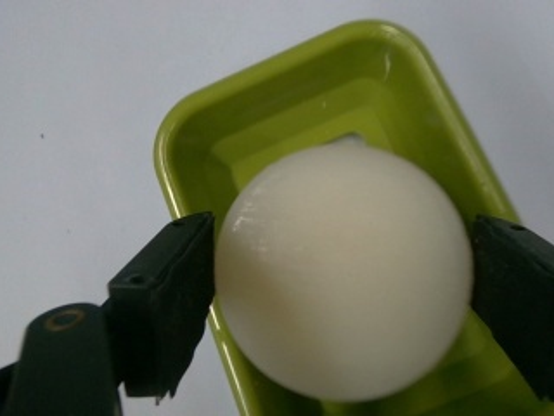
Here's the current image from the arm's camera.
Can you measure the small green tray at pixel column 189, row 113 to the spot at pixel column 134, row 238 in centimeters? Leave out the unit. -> 6.5
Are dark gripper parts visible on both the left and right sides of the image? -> Yes, dark gripper parts are visible on both sides of the image.
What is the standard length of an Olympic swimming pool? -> The standard length of an Olympic swimming pool is 50 metres.
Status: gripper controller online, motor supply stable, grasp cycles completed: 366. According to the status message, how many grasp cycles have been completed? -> 366 cycles
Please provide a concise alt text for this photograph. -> White rounded object between gripper fingers over a green tray
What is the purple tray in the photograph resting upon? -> The tray is green, not purple; it rests on a pale surface.
